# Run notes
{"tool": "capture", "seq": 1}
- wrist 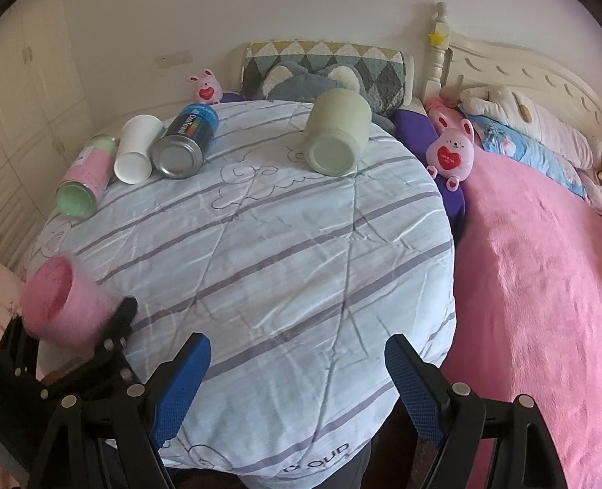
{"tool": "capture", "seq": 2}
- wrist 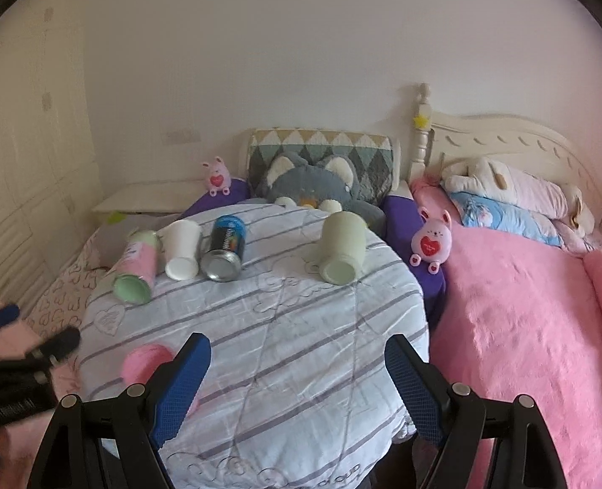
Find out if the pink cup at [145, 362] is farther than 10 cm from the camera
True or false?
True.
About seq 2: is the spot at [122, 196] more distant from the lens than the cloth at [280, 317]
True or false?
True.
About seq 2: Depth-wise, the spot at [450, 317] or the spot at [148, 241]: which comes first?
spot at [148, 241]
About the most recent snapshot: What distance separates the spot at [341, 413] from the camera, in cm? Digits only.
21.3
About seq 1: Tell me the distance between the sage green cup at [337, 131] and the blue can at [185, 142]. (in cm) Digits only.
16.0
